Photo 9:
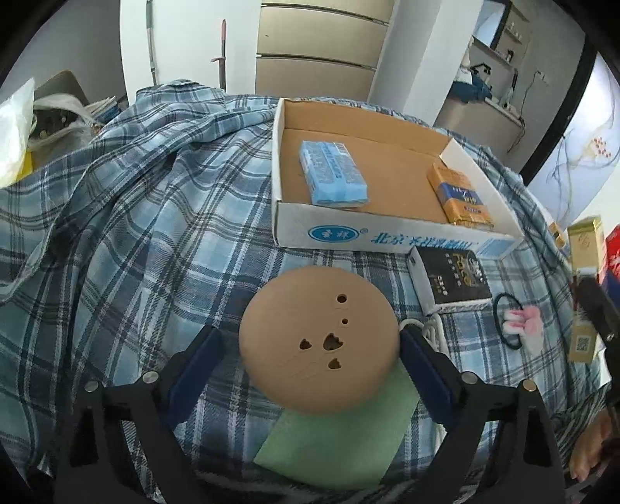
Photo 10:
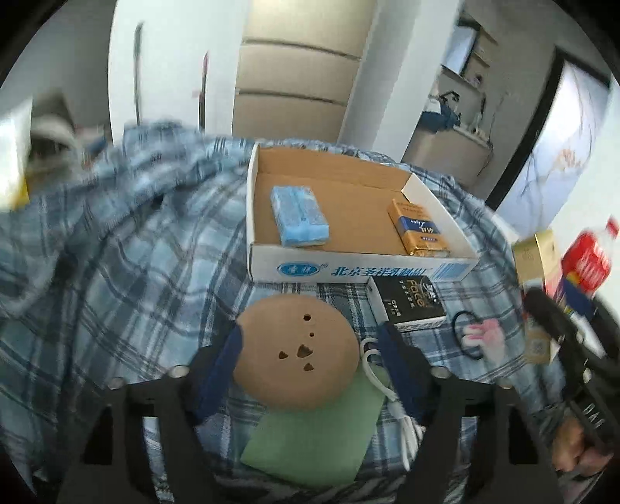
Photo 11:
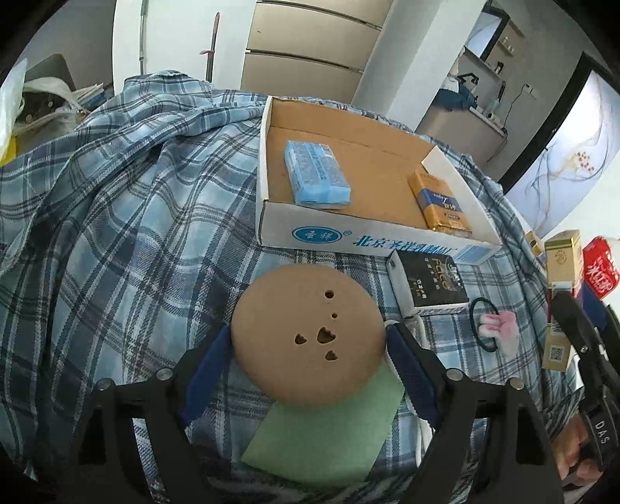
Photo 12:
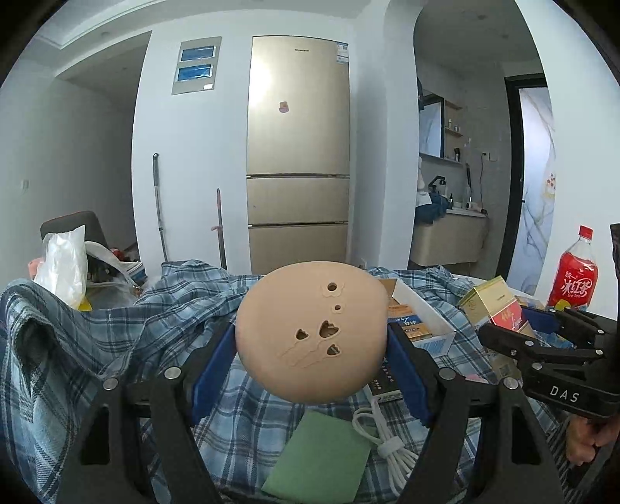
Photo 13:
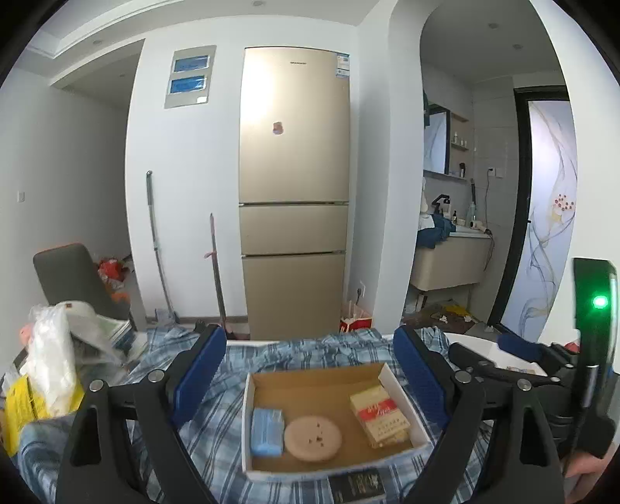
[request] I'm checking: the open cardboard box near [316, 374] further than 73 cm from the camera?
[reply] no
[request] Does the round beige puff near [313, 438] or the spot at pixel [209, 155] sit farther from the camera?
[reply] the spot at pixel [209, 155]
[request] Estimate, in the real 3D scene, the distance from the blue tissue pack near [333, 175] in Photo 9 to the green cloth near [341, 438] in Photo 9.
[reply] ~17.2 cm
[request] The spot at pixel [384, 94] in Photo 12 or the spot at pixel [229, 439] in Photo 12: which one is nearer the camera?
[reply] the spot at pixel [229, 439] in Photo 12
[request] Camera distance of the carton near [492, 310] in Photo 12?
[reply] ~14.4 cm
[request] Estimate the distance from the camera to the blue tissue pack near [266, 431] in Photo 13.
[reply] ~26.0 cm
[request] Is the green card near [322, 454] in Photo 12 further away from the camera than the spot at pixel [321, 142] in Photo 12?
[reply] no
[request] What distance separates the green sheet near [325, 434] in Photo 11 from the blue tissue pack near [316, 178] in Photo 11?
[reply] ~16.9 cm
